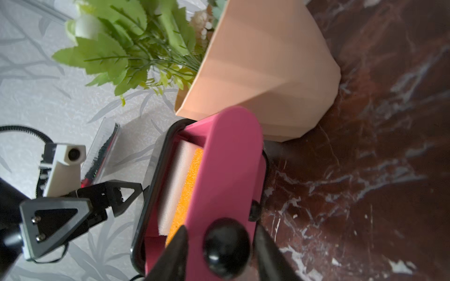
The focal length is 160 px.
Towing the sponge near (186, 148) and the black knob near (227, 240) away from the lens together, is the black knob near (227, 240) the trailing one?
yes
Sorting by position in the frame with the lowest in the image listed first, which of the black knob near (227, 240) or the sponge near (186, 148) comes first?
the black knob
